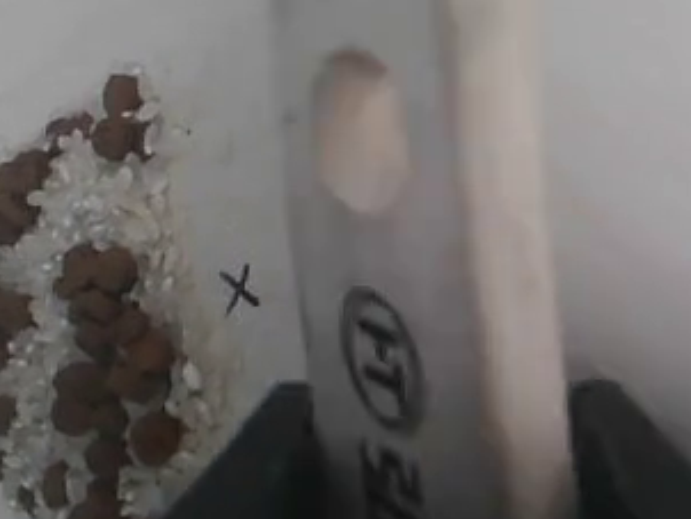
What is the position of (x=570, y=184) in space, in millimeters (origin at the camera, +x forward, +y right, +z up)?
(143, 29, 10)

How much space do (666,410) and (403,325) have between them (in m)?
0.056

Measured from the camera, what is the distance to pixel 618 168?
0.450 ft

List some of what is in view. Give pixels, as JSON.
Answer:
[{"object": "beans", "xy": [76, 312]}]

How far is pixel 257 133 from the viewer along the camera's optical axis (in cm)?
19.1

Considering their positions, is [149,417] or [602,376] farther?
[149,417]

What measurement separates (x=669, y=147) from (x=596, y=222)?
0.014 meters

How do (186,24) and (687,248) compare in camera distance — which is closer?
(687,248)

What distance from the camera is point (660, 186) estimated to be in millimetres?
133

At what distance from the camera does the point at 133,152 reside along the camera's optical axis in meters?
0.217

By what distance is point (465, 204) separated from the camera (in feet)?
0.281

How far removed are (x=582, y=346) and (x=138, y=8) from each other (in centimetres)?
11.7

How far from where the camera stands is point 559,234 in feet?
0.474

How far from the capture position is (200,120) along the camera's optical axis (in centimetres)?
20.3

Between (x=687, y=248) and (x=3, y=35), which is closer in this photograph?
(x=687, y=248)

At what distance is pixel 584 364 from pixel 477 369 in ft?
0.192

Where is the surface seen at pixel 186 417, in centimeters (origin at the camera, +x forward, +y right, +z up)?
(20.3, -2.7, -2.7)

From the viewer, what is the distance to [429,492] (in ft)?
0.310
